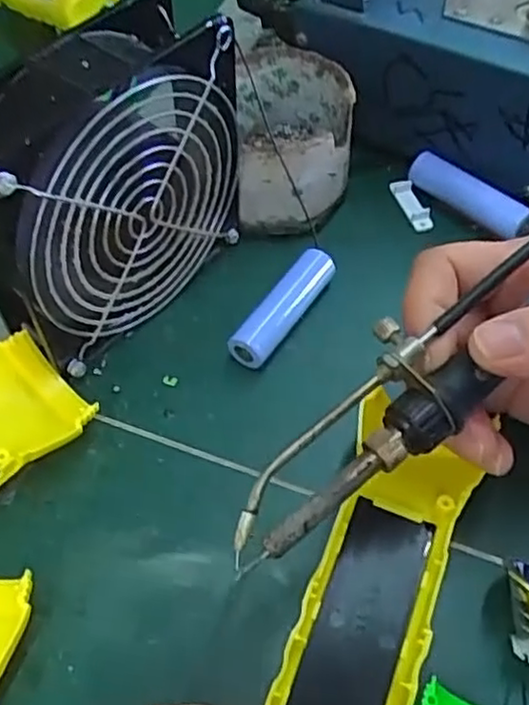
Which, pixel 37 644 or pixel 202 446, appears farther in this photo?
pixel 202 446

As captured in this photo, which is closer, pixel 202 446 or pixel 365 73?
pixel 202 446

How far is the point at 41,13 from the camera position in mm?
453

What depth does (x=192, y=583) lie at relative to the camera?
255 mm

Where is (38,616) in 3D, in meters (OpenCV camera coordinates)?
(-0.083, 0.097, 0.245)

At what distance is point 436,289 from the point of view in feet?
0.783

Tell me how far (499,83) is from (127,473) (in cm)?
24.2

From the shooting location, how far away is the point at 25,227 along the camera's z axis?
0.238 meters

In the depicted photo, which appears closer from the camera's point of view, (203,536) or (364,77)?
(203,536)

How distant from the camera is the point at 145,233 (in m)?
0.284

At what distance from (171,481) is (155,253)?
0.098 meters

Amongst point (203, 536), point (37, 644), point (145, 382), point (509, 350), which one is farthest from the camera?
point (145, 382)

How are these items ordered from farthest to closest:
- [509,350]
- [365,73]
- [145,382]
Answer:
[365,73], [145,382], [509,350]

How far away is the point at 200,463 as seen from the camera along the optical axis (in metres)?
0.281

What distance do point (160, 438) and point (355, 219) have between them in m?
0.160

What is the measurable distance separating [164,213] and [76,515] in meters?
0.129

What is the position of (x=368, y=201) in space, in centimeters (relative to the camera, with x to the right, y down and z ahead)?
(5.5, -8.1, 37.5)

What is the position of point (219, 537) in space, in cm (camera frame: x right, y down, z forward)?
(-1.8, 7.1, 26.2)

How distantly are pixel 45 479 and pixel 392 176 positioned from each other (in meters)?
0.241

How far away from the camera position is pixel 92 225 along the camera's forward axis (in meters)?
0.258

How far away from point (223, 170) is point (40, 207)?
97 mm

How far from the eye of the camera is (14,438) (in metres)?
0.278

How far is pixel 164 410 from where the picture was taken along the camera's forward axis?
29.7 cm
